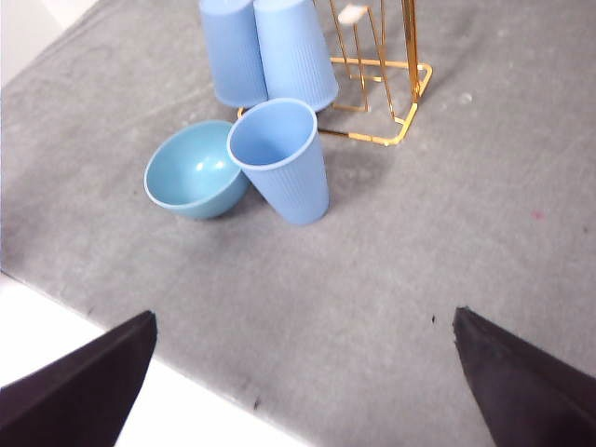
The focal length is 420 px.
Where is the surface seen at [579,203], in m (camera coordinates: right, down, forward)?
(0.238, -0.016, 0.367)

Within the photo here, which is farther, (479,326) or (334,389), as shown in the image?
(334,389)

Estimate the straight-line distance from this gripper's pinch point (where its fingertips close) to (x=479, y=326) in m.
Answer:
0.046

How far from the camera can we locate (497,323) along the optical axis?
1.088 feet

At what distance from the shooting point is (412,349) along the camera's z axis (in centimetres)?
33.8

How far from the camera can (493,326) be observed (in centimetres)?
10.8

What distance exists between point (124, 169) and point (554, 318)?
1.704 feet

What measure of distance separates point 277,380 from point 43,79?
74.4 cm

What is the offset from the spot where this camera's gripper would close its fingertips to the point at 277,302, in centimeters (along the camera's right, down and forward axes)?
(-2.8, 4.6, 27.2)

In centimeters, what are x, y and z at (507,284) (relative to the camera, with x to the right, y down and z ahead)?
(16.6, 5.1, 34.6)

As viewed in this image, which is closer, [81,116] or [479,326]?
[479,326]

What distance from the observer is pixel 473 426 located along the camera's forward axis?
298 mm

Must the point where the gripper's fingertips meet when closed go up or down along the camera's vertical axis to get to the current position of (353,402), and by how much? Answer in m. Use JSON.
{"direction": "down", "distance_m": 0.111}

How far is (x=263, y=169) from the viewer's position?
0.350m

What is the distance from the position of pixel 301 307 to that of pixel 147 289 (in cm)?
17.3

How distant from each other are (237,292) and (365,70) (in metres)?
0.330

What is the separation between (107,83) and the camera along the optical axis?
0.708 metres

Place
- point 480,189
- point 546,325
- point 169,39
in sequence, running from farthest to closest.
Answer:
point 169,39 → point 480,189 → point 546,325

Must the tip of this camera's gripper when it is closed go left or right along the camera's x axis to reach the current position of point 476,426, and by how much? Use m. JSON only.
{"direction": "right", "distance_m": 0.120}

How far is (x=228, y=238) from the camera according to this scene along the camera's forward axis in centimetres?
45.3

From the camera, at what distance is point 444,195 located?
409 millimetres

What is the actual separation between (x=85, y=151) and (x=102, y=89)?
145 mm

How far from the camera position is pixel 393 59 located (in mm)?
541

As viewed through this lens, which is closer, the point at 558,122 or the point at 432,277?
the point at 432,277

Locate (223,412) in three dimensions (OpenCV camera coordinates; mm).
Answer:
(-68, 158, 351)

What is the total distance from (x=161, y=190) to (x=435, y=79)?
34.1cm

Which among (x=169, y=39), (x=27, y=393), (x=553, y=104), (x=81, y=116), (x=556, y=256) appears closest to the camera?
(x=27, y=393)
